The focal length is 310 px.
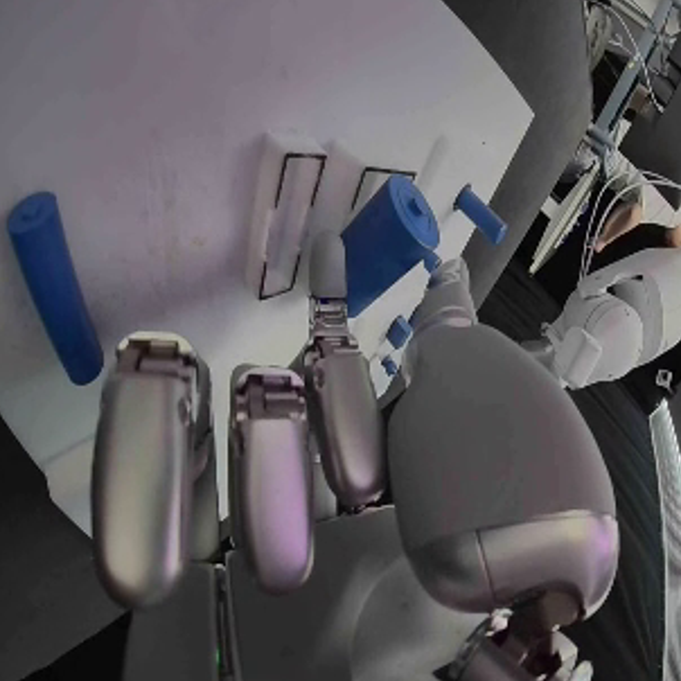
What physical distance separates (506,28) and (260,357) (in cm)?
22.2

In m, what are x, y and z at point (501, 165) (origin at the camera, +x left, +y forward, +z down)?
(-0.150, 0.243, -0.134)

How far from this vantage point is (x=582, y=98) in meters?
0.299

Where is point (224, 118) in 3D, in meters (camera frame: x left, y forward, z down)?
(0.038, 0.082, -0.055)

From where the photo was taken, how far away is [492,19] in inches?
4.72

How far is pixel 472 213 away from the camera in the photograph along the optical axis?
202 millimetres

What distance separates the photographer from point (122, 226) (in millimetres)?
80

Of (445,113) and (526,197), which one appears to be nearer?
(445,113)

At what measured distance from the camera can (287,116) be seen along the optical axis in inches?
3.77

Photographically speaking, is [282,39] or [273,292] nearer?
[282,39]

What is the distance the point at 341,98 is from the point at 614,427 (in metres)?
2.512

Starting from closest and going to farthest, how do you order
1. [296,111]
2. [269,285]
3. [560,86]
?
1. [296,111]
2. [269,285]
3. [560,86]

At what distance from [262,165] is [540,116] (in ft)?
1.019

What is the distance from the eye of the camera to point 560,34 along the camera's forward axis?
166mm

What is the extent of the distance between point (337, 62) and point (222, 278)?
0.267 feet

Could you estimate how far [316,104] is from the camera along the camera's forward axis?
10.0 centimetres

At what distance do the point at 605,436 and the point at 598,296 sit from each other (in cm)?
195.7

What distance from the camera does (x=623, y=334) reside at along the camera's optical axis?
234 mm

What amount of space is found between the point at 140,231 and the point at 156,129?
27mm

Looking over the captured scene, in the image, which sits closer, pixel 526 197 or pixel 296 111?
pixel 296 111

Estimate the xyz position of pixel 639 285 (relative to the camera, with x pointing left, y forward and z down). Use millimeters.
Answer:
(-343, 240, -51)

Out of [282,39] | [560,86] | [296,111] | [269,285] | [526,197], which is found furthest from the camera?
[526,197]

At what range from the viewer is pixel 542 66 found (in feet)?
0.599
